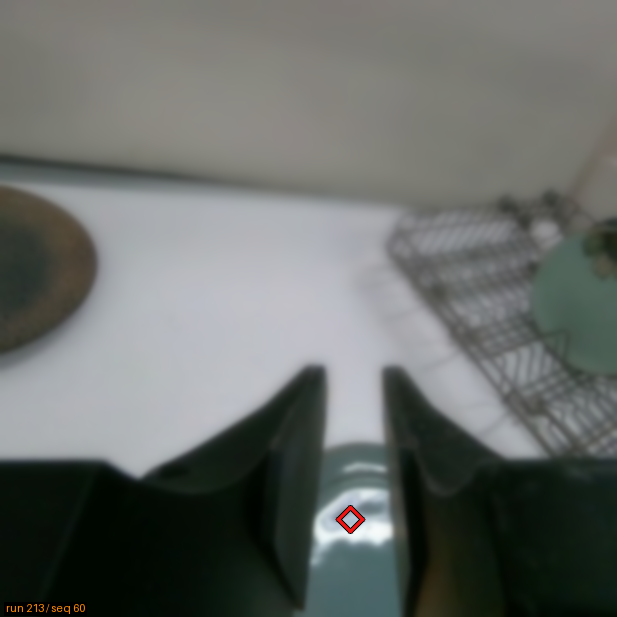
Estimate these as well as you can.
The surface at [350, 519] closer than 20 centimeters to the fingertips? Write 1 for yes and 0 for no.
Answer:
0
